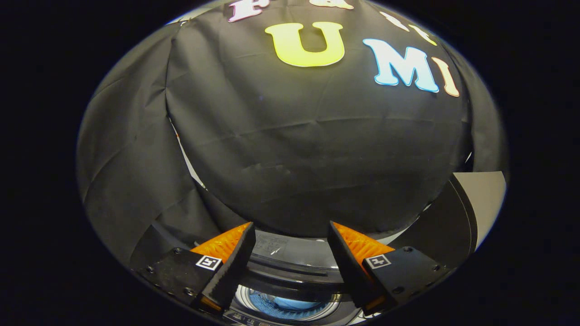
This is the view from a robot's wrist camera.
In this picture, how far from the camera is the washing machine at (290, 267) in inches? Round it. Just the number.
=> 10
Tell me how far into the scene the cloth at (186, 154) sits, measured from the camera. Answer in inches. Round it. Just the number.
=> 21
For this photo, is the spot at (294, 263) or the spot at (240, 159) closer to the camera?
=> spot at (294, 263)
